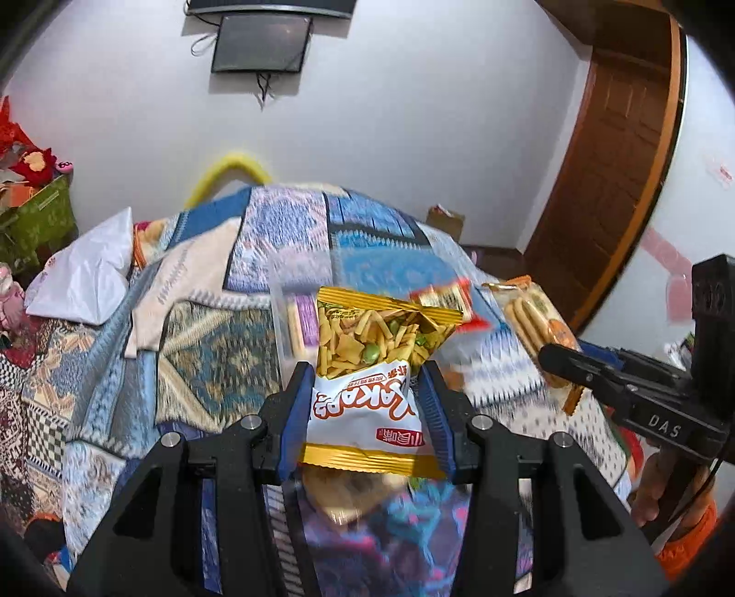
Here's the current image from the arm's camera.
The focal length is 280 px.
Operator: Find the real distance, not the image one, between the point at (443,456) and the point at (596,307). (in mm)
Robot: 1404
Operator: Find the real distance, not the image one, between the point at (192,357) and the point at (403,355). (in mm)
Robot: 295
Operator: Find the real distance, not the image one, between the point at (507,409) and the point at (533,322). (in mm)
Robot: 187
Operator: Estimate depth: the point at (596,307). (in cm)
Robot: 100.7
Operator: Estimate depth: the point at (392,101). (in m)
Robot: 1.142
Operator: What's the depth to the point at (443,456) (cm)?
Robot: 7.1
